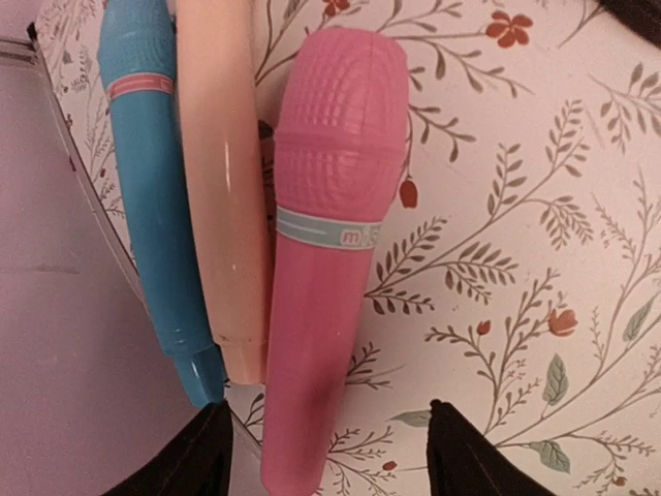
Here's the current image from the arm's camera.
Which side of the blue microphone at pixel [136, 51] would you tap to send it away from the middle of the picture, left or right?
Right.
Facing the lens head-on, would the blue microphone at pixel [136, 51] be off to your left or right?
Right.
